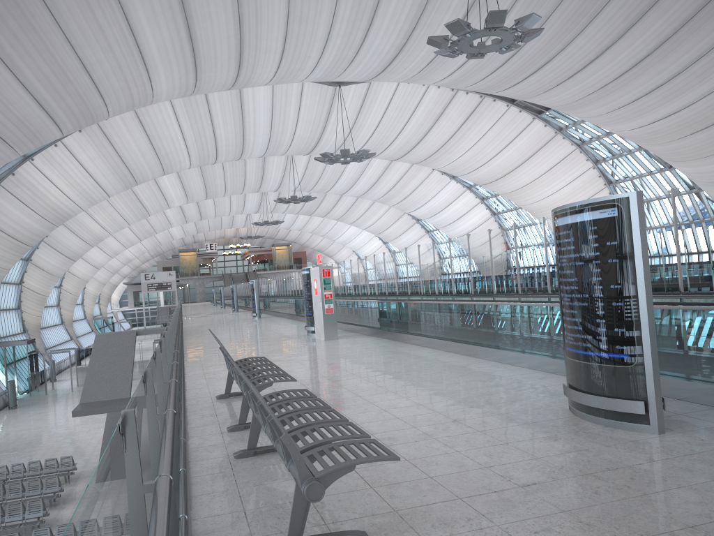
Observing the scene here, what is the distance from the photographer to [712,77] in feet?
99.9

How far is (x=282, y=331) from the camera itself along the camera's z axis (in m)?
19.7

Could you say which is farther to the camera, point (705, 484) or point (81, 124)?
point (81, 124)

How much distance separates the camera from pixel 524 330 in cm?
860

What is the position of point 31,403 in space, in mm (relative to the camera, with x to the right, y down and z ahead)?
(-21999, 9125, 41819)

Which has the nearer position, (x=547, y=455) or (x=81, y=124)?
(x=547, y=455)

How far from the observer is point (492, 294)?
11955 millimetres

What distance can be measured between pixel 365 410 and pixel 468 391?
4.35ft

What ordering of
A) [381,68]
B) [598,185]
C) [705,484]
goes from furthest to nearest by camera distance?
[598,185] → [381,68] → [705,484]

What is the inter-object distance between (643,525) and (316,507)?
1831mm

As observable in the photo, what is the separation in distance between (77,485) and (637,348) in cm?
2199

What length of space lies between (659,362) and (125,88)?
984 inches

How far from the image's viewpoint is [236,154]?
46.1 m

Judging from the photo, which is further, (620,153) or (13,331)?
(13,331)

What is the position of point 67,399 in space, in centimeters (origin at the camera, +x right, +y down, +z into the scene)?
(-1971, 894, 4207)

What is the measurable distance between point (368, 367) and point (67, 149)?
33.8 metres

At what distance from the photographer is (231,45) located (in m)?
25.6

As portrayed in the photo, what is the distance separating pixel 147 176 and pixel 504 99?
25993 millimetres

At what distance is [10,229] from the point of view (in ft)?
129

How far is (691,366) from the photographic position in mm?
5806

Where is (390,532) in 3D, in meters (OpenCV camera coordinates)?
(0.18, 1.42, 3.32)

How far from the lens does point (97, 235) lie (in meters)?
59.2

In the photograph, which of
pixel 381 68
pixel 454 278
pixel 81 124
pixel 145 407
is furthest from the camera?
pixel 381 68
